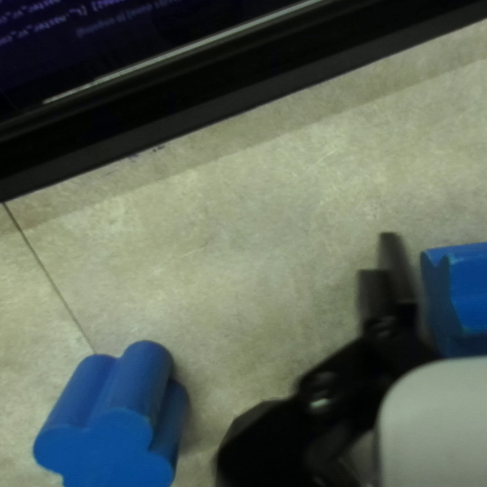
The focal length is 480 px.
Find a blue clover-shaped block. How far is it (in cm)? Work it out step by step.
Position in the image: (110, 435)
Edge pixels: (50, 414), (185, 414)
Size in pixels = 185 − 50 = 135 px
Real size ≈ 4.5 cm
Distance = focal length × real size ÷ size in pixels = 480 × 4.5 ÷ 135 = 16.0 cm
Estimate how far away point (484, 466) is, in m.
0.07
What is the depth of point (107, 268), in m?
0.17
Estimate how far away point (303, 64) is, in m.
0.16
